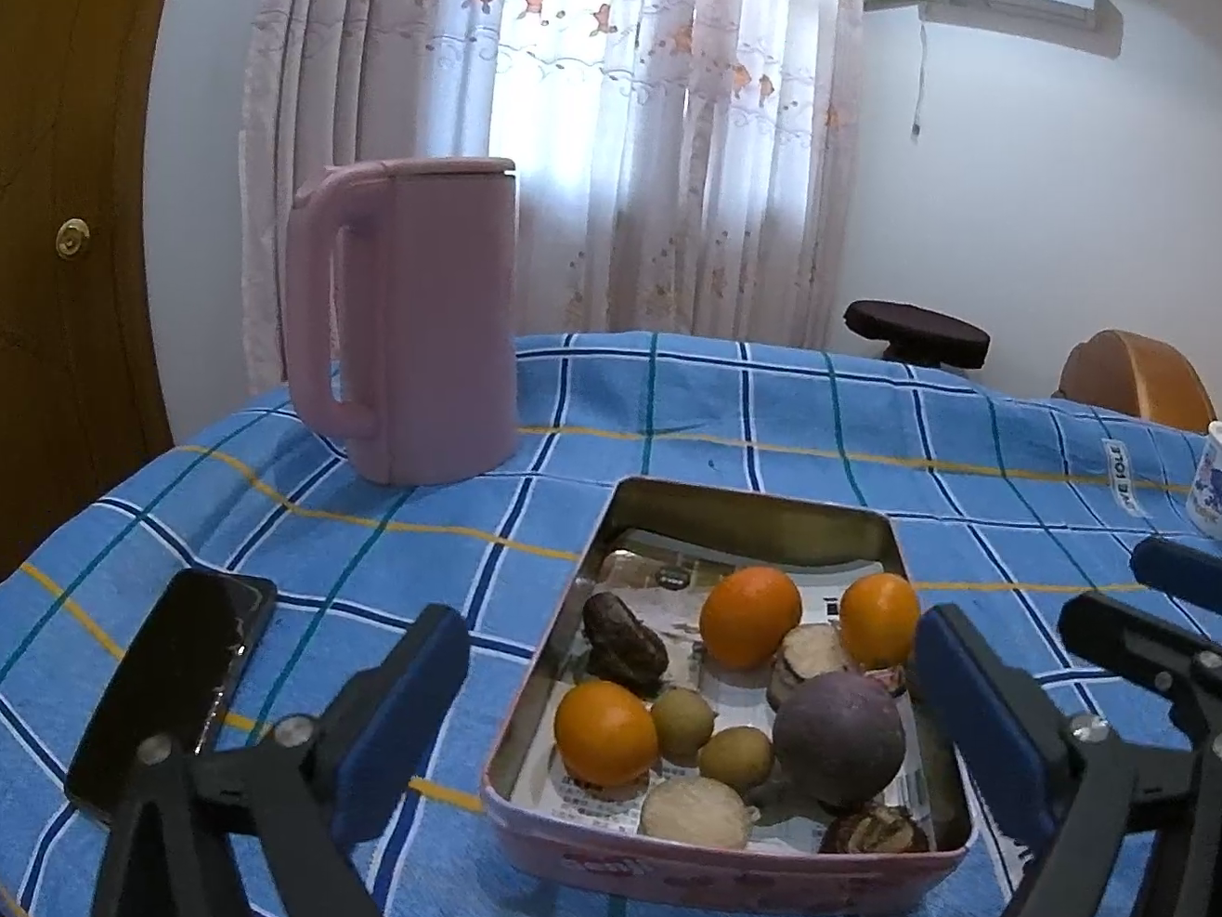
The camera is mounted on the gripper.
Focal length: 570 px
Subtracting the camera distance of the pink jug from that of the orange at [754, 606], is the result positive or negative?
negative
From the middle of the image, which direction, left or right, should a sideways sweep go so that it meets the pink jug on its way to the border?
left
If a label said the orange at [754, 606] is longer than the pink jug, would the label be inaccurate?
yes
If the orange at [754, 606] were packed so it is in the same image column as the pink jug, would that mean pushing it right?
no
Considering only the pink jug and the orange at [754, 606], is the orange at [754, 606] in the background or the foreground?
the foreground
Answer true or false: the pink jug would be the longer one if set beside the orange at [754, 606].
true
